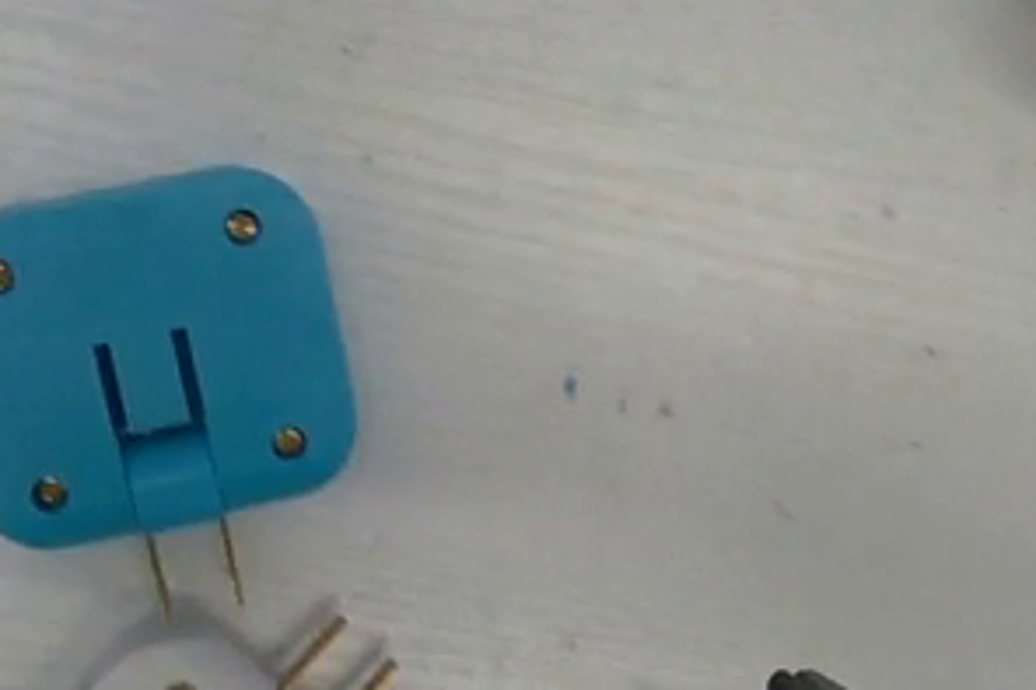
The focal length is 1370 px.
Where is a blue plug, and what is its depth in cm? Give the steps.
Location: (141, 352)
Endpoints: (106, 191), (173, 527)
Size in the image = sqrt((173 - 106)^2 + (527 - 191)^2) = 343 px
Real size ≈ 5.5 cm
Distance from the camera = focal length * real size / size in the image = 1370 * 5.5 / 343 = 22.0 cm
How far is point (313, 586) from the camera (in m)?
0.25
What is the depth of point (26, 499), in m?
0.22
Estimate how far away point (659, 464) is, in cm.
25.2
